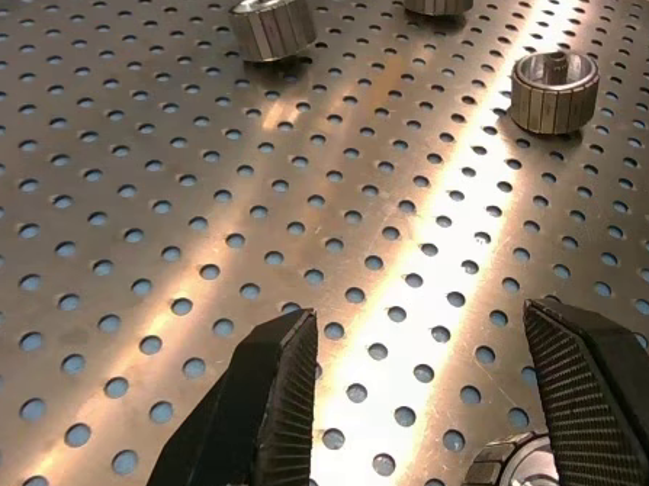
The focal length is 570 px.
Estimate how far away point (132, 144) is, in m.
0.228
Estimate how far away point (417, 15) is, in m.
0.317
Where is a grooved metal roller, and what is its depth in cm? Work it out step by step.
Position in the image: (555, 84)
Edges: (511, 91), (596, 94)
Size in the image = sqrt((596 - 511)^2 + (94 - 91)^2) = 85 px
Actual size ≈ 3.7 cm
Depth = focal length * actual size / size in the image = 570 * 3.7 / 85 = 24.8 cm
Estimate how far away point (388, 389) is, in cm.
17.4
